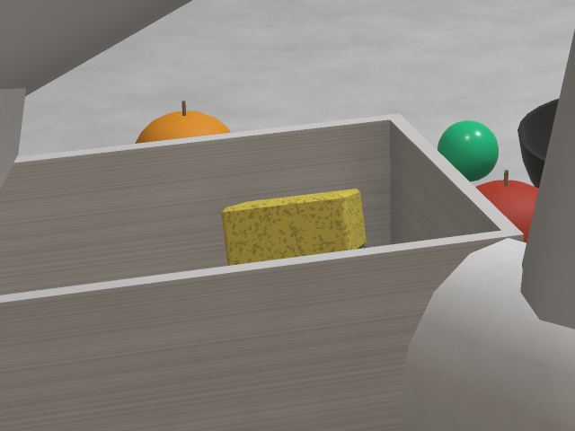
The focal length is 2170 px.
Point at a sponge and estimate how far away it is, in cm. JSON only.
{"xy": [294, 226], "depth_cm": 113.0}
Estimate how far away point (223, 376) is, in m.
1.087
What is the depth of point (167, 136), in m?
1.433
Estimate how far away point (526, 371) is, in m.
0.852
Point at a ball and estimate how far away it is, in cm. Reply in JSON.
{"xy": [470, 148], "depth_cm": 148.7}
